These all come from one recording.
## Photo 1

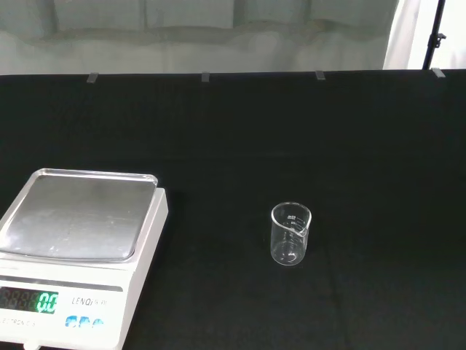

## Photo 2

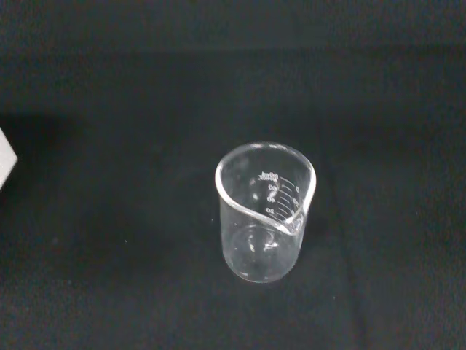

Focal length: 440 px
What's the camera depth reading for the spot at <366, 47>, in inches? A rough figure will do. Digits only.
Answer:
18
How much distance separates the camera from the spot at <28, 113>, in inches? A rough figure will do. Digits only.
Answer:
15
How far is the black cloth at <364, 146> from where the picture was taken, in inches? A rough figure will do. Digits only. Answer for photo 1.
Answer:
33
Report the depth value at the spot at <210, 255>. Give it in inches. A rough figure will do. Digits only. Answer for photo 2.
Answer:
12
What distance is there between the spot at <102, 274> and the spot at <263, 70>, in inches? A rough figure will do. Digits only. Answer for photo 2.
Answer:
10
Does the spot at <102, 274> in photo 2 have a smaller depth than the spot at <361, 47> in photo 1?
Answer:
Yep
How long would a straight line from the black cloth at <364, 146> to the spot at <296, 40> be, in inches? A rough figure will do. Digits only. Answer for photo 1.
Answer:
20
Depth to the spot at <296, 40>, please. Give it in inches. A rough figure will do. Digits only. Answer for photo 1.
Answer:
48
